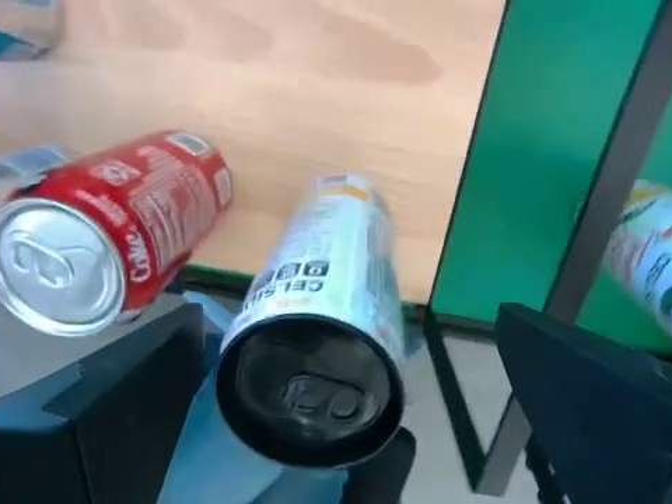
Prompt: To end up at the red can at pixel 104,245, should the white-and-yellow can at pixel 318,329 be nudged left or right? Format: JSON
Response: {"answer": "left"}

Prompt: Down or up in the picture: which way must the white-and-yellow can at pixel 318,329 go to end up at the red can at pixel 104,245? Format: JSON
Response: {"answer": "up"}

